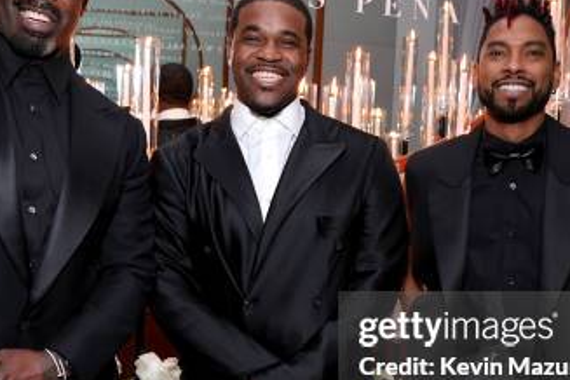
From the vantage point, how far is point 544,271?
1.90 meters

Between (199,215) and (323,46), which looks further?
(323,46)

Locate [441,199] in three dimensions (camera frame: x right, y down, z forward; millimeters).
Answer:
(375, 24, 1974)

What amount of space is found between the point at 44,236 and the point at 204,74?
10.9 feet

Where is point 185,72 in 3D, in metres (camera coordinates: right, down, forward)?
(-0.48, -0.57, 3.96)

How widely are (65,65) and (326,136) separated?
0.60 m

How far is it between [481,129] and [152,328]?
1556 millimetres

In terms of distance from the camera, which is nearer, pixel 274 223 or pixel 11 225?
pixel 11 225

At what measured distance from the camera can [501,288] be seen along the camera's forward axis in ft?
6.32

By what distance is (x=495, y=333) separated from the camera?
6.36ft

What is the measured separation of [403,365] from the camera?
2.00 metres

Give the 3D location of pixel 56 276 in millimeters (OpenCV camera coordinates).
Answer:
(-418, 158, 1463)

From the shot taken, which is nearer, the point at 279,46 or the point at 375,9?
the point at 279,46

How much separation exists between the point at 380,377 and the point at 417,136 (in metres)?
3.90

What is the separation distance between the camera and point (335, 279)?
178 centimetres

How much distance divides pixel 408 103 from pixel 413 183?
1.31 meters

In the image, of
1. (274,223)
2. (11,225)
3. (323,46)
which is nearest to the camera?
(11,225)

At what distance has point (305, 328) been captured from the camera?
173cm

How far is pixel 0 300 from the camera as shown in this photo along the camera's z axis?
1.45 metres

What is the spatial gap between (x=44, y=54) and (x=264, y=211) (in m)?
0.58

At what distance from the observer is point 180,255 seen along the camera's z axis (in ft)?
5.89

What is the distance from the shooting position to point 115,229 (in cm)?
162

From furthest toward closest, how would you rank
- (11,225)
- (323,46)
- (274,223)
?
(323,46)
(274,223)
(11,225)
